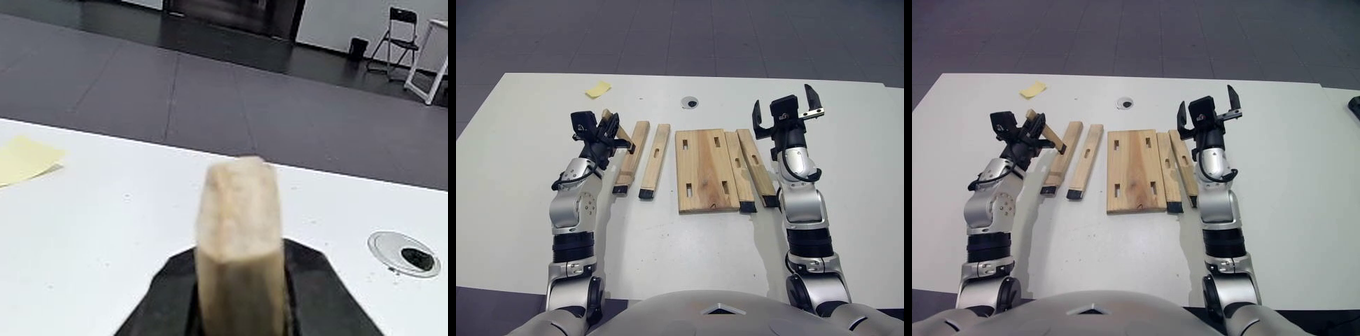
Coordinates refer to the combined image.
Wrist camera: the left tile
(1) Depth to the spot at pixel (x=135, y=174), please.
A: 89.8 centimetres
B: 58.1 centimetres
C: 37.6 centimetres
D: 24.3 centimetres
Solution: C
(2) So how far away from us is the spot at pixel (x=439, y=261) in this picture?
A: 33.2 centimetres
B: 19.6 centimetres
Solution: A
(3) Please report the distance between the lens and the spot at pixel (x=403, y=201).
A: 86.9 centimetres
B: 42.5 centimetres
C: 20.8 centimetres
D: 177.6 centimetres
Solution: B
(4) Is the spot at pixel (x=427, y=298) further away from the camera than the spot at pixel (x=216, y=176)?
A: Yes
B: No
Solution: A
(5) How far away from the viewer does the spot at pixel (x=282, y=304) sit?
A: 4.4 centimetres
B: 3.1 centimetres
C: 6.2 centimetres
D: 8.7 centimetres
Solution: C
